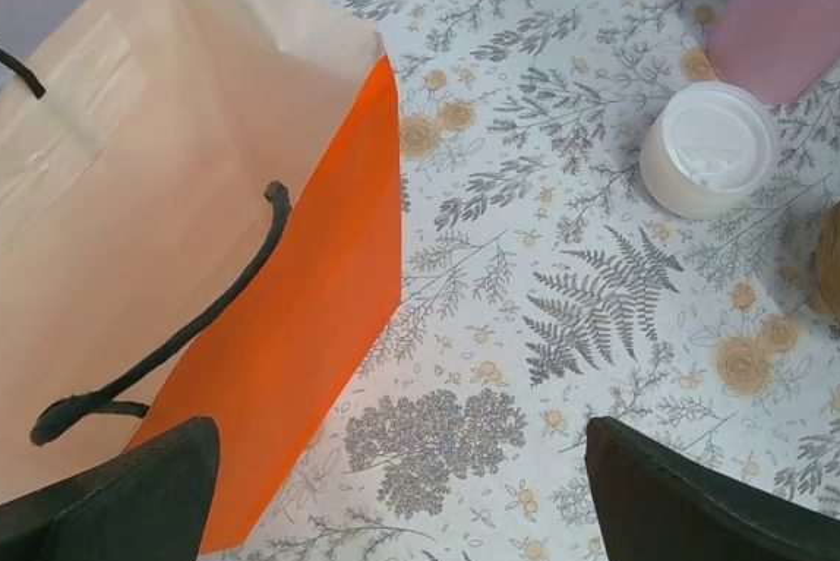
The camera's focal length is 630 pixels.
How wide is the cup at (x=710, y=150), so I know how far to open the claw (centimetres)? Round it. Tell me briefly. Best guess: 11 cm.
The orange bag and the cup at (x=710, y=150): which one is nearer to the camera? Tell me briefly. That's the orange bag.
What's the spatial distance between the cup at (x=710, y=150) and the orange bag at (x=76, y=226) (centimetres)? Round it. Tell me briefly. Roughly 43 cm.
